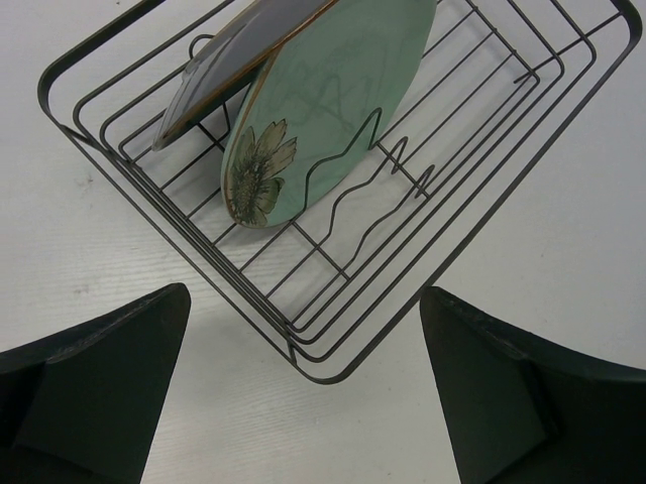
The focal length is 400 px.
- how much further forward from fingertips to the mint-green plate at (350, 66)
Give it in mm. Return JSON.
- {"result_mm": 164}
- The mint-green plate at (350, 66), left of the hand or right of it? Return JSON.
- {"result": "right"}
